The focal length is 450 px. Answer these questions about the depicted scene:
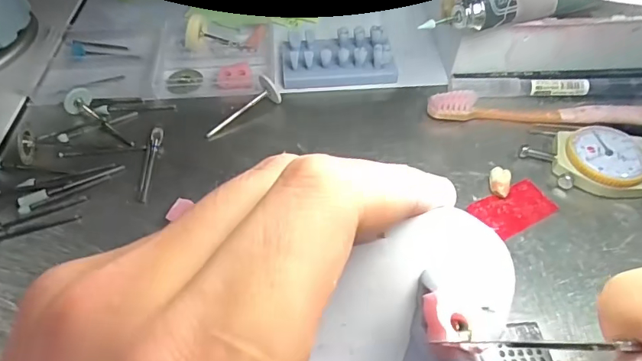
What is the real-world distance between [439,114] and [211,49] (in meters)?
0.15

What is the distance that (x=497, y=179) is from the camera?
219mm

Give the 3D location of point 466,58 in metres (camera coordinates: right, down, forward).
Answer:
(0.086, -0.072, 0.266)

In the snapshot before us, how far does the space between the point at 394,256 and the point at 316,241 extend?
37 millimetres

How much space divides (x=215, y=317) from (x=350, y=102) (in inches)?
8.41

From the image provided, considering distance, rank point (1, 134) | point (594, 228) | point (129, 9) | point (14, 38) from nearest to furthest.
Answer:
point (594, 228)
point (1, 134)
point (14, 38)
point (129, 9)

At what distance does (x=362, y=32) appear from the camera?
283 mm

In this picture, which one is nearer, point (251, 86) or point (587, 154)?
point (587, 154)

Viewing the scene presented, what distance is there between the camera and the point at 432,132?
0.815 feet

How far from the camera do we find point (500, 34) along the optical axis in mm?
256

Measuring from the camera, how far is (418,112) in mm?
258

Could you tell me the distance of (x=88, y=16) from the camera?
1.063 feet

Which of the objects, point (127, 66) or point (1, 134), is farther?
point (127, 66)

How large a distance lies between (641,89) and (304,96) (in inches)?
7.81

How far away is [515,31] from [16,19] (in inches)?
11.79

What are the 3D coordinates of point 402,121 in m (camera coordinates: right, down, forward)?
(0.046, -0.033, 0.254)

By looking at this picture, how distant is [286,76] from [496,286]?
191 mm

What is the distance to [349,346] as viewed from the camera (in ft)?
0.38

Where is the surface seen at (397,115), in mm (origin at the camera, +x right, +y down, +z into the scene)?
(43, -37, 257)

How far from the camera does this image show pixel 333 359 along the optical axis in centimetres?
11.5

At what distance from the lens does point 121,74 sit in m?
0.28

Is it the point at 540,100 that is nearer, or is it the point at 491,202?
the point at 491,202

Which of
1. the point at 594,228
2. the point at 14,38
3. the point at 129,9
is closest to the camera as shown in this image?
the point at 594,228
